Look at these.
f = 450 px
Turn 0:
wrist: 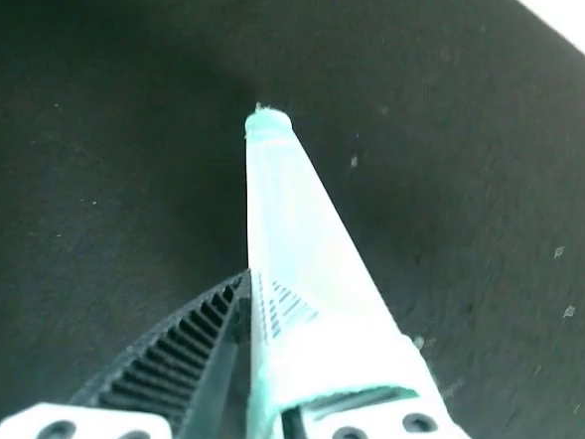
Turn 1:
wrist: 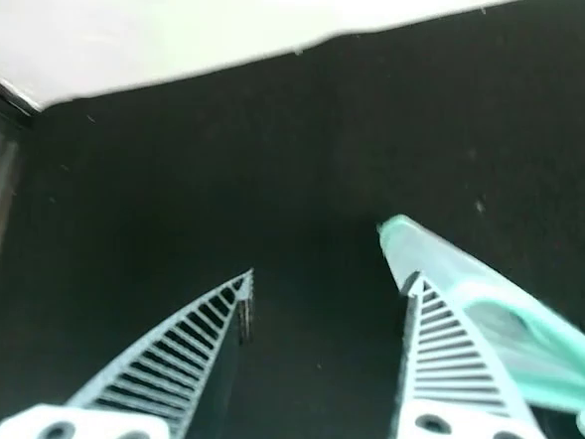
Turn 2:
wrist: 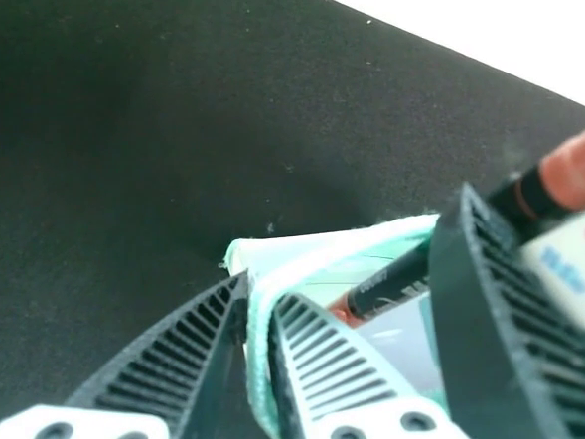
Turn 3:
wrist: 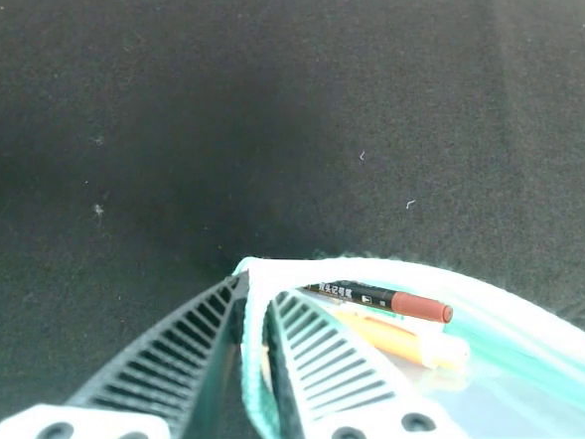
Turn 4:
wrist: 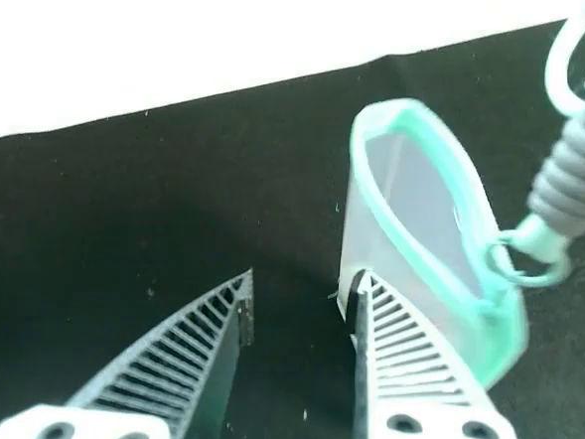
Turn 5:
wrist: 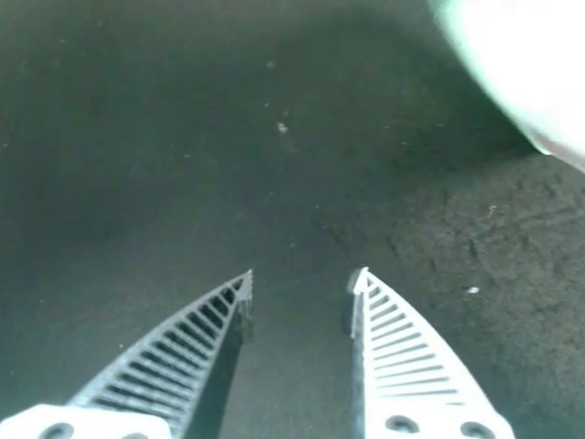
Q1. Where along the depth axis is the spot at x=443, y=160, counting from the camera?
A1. Depth: 0.268m.

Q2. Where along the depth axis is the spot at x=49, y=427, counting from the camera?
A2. It's 0.072m away.

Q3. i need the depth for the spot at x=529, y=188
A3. I'd say 0.260m.

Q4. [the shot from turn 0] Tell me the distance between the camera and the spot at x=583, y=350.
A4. 0.342m or so.

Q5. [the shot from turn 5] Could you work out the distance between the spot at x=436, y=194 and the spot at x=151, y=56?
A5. 0.198m or so.

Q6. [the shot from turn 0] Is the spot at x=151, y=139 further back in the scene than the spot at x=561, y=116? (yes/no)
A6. no

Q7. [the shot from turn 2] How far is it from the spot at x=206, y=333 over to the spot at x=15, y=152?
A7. 0.189m or so.

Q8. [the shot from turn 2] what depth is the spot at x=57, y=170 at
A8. About 0.243m.

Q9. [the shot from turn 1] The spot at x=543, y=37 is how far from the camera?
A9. I'd estimate 0.365m.

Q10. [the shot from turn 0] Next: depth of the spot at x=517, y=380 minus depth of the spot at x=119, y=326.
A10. 0.060m farther.

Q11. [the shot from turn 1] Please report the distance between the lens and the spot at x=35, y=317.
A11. 0.421m.

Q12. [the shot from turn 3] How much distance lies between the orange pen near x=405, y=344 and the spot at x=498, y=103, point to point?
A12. Estimated: 0.178m.

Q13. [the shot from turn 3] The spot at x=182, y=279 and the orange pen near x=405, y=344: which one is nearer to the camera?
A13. Should be the orange pen near x=405, y=344.

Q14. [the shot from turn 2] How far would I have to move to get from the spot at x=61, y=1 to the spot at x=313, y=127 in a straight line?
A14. It's about 0.157m.

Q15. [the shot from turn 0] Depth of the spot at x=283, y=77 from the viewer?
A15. About 0.294m from the camera.

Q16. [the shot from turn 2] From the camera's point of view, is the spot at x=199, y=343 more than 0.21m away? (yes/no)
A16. no

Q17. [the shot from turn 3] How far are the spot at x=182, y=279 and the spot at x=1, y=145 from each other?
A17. Roughly 0.116m.

